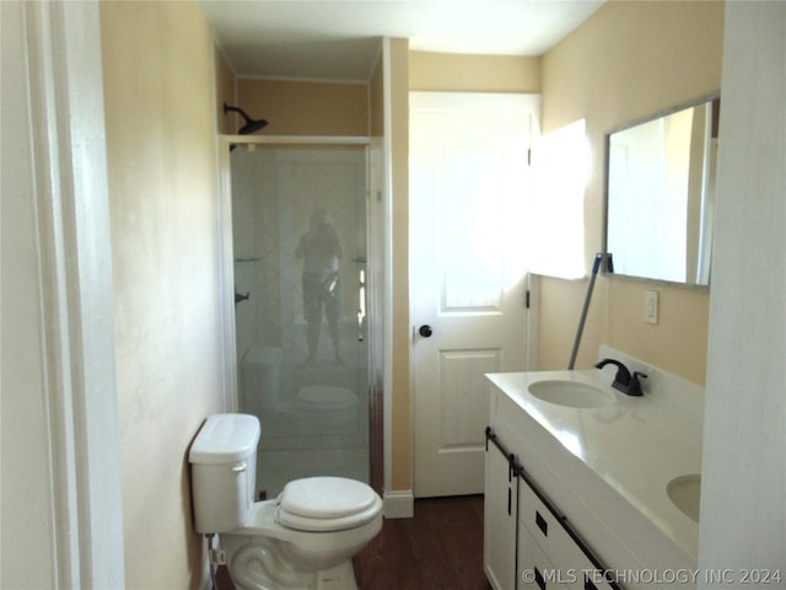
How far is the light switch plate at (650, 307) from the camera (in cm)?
186.4
